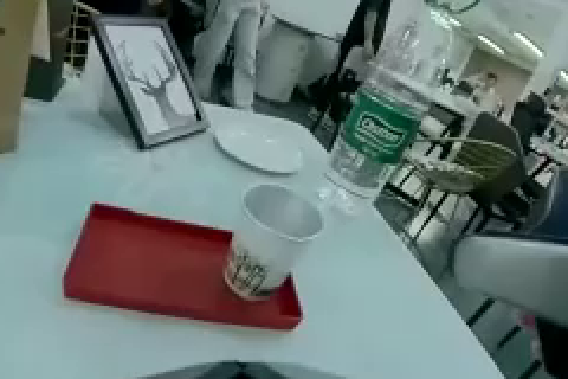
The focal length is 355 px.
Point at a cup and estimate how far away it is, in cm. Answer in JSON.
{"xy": [273, 240], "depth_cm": 26.2}
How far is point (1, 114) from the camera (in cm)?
33.4
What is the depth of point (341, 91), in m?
2.690
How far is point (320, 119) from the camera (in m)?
2.915
